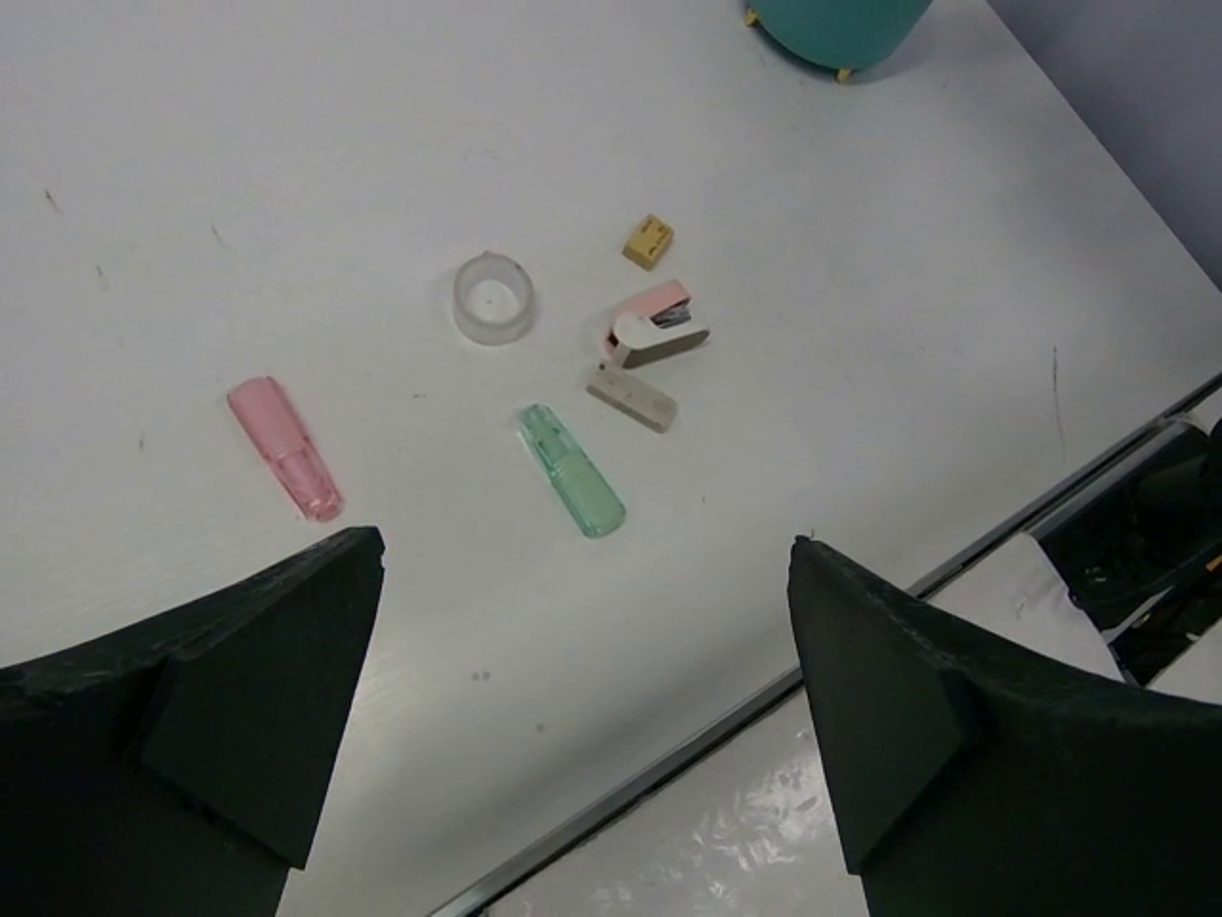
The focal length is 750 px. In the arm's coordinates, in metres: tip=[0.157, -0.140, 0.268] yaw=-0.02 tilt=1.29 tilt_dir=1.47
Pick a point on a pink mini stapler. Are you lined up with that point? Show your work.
Pink mini stapler: pixel (655, 325)
Spot straight below the gripper: (466, 686)
Error right in the picture ≈ 0.097 m
Error up in the picture ≈ 0.217 m
Picture right, in the arm's axes = (cos(yaw), sin(yaw)) = (cos(-0.02), sin(-0.02)) = (1.000, -0.020)
Picture up, in the arm's axes = (-sin(yaw), cos(yaw)) = (0.020, 1.000)
Move = error right × picture right + error up × picture up = 0.097 × (1.000, -0.020) + 0.217 × (0.020, 1.000) = (0.101, 0.215) m
Goal = tip + move = (0.157, -0.140) + (0.101, 0.215) = (0.258, 0.075) m
Length of the move = √(0.101² + 0.215²) = 0.238 m
Lined up (within 0.02 m)? 0.238 ≥ 0.02, so no
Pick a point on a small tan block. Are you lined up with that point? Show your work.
Small tan block: pixel (652, 237)
Spot straight below the gripper: (466, 686)
Error right in the picture ≈ 0.097 m
Error up in the picture ≈ 0.288 m
Picture right, in the arm's axes = (cos(yaw), sin(yaw)) = (cos(-0.02), sin(-0.02)) = (1.000, -0.020)
Picture up, in the arm's axes = (-sin(yaw), cos(yaw)) = (0.020, 1.000)
Move = error right × picture right + error up × picture up = 0.097 × (1.000, -0.020) + 0.288 × (0.020, 1.000) = (0.103, 0.286) m
Goal = tip + move = (0.157, -0.140) + (0.103, 0.286) = (0.260, 0.146) m
Length of the move = √(0.103² + 0.286²) = 0.304 m
Lined up (within 0.02 m)? 0.304 ≥ 0.02, so no
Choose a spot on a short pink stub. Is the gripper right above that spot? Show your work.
Short pink stub: pixel (260, 405)
Spot straight below the gripper: (466, 686)
Error right in the picture ≈ -0.119 m
Error up in the picture ≈ 0.137 m
Picture right, in the arm's axes = (cos(yaw), sin(yaw)) = (cos(-0.02), sin(-0.02)) = (1.000, -0.020)
Picture up, in the arm's axes = (-sin(yaw), cos(yaw)) = (0.020, 1.000)
Move = error right × picture right + error up × picture up = -0.119 × (1.000, -0.020) + 0.137 × (0.020, 1.000) = (-0.116, 0.139) m
Goal = tip + move = (0.157, -0.140) + (-0.116, 0.139) = (0.041, -0.001) m
Length of the move = √((-0.116)² + 0.139²) = 0.181 m
Lined up (within 0.02 m)? 0.181 ≥ 0.02, so no
